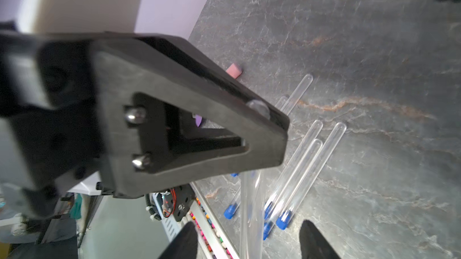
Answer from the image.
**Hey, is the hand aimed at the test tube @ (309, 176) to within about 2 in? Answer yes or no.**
no

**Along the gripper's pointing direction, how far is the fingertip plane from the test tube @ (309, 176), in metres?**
0.151

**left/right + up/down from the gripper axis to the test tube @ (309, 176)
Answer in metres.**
0.086 to the right and 0.094 down

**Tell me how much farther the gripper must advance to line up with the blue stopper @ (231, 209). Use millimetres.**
171

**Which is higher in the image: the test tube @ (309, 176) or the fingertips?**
the test tube @ (309, 176)

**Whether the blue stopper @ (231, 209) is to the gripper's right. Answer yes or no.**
no

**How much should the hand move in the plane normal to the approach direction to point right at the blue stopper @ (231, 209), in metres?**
0.029 to the left and 0.180 down

